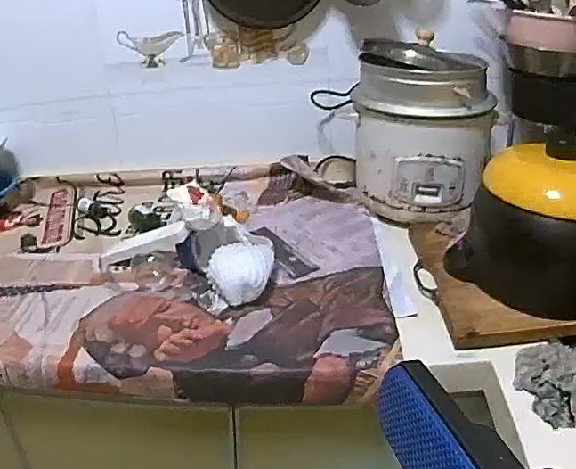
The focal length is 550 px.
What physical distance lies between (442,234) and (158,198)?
0.55 metres

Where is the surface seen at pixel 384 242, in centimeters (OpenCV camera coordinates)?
(15.5, 1.3, 86.9)

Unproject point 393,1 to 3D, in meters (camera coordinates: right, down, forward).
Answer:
(0.220, -0.430, 0.962)

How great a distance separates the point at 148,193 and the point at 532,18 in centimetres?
80.2

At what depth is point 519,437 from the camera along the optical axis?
502 millimetres

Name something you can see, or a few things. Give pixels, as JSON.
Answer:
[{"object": "foam net", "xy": [244, 274]}]

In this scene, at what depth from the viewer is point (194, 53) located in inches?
39.31

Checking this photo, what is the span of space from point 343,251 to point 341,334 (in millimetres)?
204

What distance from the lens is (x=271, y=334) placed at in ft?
2.20

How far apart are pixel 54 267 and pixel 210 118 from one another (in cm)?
43.4

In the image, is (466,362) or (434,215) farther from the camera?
(434,215)

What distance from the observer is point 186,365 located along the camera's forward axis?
618 mm

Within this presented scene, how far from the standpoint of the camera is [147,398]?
0.62 meters

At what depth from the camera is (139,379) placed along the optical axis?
608 mm

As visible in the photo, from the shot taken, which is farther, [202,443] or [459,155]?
[459,155]

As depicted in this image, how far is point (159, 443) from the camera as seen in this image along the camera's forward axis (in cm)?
69.3

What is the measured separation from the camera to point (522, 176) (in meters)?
0.65

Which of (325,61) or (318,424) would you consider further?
(325,61)
